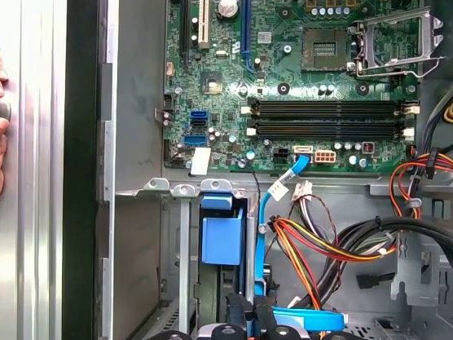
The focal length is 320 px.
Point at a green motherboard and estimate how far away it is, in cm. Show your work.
Location: (250, 88)
Opposite edges: (165, 75), (416, 80)
Span in pixels = sqrt((416 - 165)**2 + (80 - 75)**2) = 251 px
Real span ~ 24.2 cm
Distance = focal length * real span / span in pixels = 320 * 24.2 / 251 = 30.9 cm
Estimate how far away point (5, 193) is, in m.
0.371
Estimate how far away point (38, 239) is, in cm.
36.8
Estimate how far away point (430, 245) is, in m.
0.260
